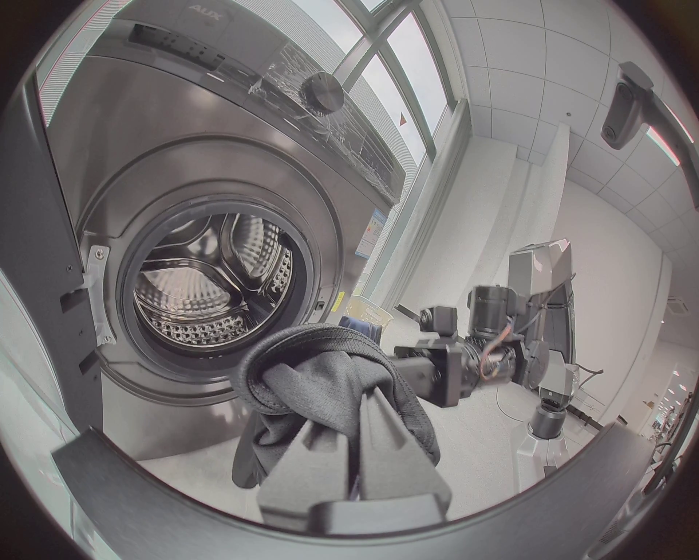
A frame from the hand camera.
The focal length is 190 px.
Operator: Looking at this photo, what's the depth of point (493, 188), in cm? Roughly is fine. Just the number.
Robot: 187
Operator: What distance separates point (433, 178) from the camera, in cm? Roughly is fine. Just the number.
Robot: 179
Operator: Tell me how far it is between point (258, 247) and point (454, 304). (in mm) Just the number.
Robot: 2212
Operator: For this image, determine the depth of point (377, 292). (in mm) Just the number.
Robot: 2083
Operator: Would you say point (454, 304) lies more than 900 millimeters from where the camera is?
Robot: yes
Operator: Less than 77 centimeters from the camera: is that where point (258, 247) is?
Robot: yes
